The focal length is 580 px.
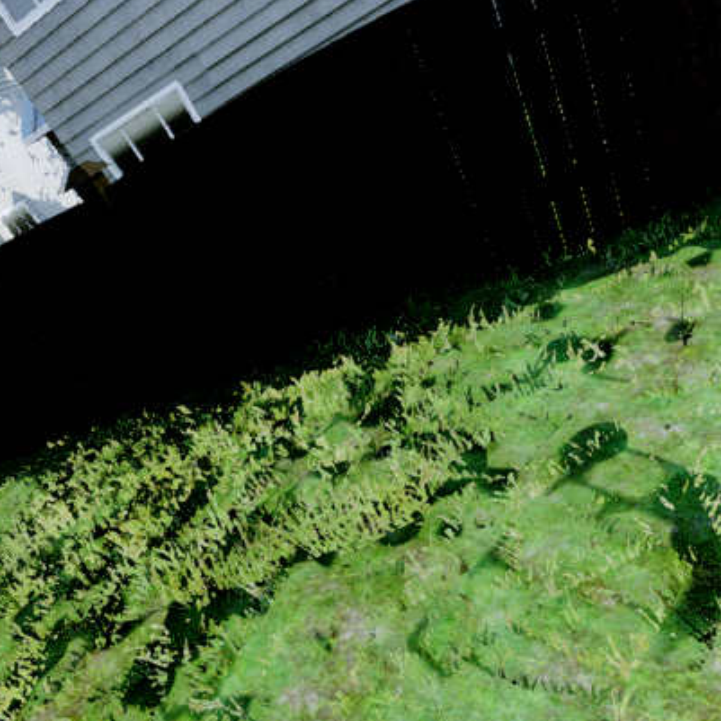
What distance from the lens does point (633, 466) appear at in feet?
8.94

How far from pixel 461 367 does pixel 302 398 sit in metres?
1.34

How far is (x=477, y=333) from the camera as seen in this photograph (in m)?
4.37

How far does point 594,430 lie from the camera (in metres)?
3.03

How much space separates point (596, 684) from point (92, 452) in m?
5.57

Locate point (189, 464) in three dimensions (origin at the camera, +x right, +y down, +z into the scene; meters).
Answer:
(-1.43, 0.90, 4.71)

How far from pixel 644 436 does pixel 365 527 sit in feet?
4.96

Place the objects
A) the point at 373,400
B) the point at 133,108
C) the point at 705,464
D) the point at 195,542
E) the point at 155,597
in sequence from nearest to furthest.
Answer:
the point at 705,464 → the point at 155,597 → the point at 195,542 → the point at 373,400 → the point at 133,108

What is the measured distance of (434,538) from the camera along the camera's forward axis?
9.56ft

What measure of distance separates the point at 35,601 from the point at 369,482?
2.88 m

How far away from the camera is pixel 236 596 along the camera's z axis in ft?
10.6

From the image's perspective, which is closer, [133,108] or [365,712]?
[365,712]

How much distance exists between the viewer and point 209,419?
5.32 m

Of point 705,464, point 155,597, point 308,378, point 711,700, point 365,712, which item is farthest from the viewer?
point 308,378

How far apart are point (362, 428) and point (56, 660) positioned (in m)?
2.54

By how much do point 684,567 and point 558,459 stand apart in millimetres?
840

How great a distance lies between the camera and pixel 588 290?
4.14m

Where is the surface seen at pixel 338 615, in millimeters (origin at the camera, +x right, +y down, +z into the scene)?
(-110, 1305, 2772)

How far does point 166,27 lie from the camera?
30.1 ft

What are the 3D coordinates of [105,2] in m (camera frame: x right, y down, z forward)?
(-3.77, -5.16, 9.11)

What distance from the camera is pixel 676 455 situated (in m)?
2.67

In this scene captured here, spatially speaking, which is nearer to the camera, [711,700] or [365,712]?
[711,700]
